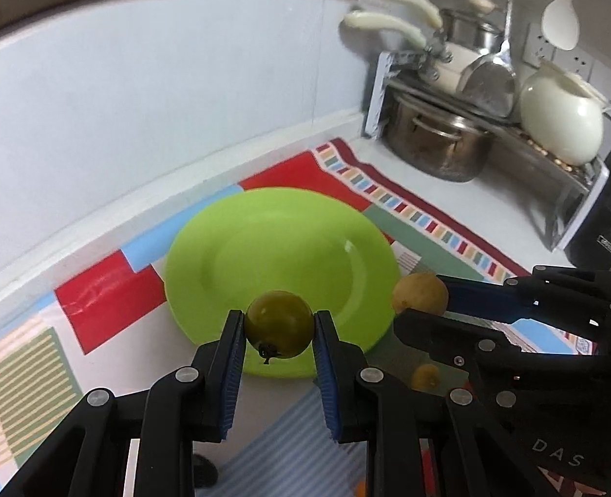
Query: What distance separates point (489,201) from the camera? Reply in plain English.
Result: Its depth is about 17.1 inches.
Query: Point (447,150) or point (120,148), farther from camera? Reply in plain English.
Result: The farther one is point (447,150).
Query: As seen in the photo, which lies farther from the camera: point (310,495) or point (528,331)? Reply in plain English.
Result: It's point (528,331).
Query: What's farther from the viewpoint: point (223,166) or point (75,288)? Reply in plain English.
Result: Point (223,166) sits farther back.
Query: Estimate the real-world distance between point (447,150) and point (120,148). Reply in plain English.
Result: Around 17.2 inches.
